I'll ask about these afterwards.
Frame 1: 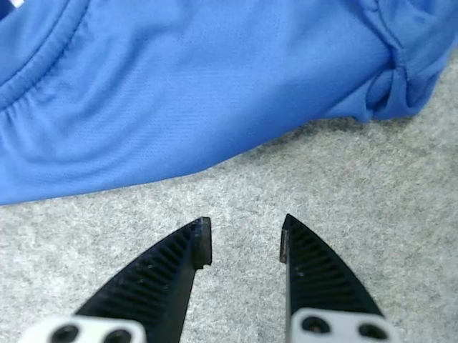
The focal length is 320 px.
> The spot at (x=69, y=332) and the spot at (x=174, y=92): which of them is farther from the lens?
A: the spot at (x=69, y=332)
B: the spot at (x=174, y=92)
B
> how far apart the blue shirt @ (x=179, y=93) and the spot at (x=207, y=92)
0.011 m
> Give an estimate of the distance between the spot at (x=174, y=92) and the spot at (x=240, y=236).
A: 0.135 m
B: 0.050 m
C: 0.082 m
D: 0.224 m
C
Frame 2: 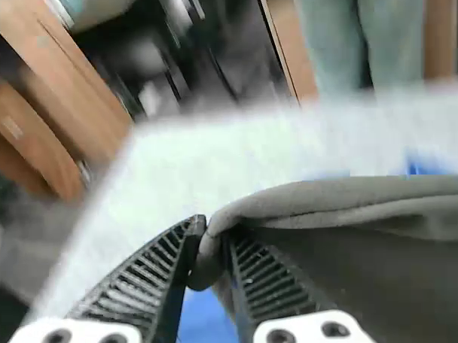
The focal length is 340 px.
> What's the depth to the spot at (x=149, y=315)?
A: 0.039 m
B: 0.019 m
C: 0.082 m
C
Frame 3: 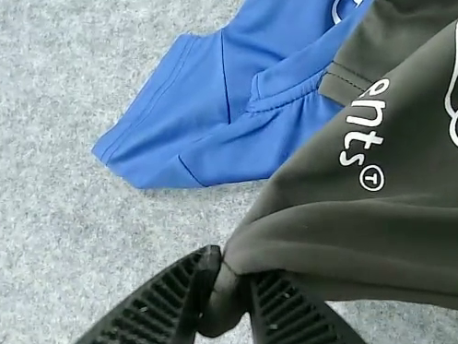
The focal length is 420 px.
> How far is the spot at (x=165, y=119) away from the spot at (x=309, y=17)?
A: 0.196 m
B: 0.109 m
B
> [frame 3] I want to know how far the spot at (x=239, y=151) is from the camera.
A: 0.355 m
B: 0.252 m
B
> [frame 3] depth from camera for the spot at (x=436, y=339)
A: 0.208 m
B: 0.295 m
A
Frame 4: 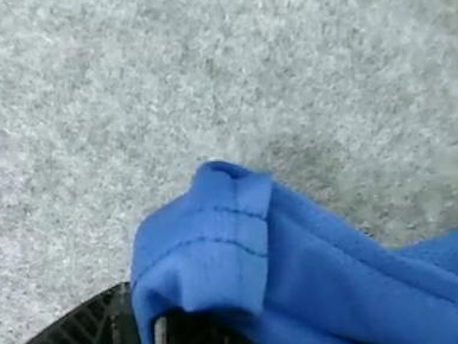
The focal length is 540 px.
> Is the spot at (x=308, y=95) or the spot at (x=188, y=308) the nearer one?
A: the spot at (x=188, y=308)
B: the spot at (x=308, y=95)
A
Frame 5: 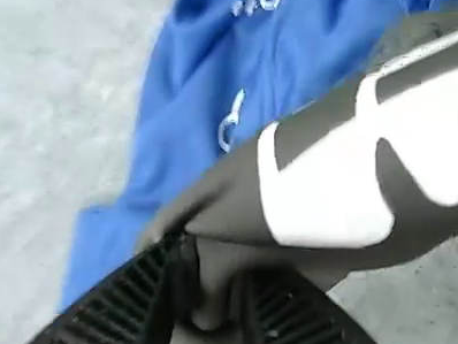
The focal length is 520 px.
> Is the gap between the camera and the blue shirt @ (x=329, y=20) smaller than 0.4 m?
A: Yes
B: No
A
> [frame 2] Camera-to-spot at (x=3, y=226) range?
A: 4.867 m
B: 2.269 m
B
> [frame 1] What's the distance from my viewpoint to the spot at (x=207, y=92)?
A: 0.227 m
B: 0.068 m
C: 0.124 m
C
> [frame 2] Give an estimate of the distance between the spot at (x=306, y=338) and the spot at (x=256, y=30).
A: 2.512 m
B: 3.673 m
A
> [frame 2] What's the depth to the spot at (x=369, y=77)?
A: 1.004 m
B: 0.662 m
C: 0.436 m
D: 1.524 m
A
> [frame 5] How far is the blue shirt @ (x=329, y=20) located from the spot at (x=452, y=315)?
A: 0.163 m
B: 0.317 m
A
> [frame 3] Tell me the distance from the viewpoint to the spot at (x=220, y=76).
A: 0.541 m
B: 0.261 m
B
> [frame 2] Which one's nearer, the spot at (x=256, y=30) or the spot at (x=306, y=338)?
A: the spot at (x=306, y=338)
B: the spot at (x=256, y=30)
A
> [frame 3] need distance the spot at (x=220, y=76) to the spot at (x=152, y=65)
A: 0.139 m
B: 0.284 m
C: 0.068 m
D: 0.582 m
C
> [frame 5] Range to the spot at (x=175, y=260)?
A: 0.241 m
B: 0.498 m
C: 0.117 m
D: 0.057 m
C
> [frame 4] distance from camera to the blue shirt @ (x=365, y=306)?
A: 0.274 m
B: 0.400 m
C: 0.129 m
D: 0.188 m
C
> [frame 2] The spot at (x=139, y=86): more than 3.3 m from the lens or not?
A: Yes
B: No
B
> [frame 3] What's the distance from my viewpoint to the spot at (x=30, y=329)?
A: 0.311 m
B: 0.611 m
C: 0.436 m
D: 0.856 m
A
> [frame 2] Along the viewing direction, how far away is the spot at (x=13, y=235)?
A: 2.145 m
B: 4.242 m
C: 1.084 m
A
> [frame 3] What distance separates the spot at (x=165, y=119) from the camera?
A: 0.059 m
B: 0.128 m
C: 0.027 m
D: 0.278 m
D
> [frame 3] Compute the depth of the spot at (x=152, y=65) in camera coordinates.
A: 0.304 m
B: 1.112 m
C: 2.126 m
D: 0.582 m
A
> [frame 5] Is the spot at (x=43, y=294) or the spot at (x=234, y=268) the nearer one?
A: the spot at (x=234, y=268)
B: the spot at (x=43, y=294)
A
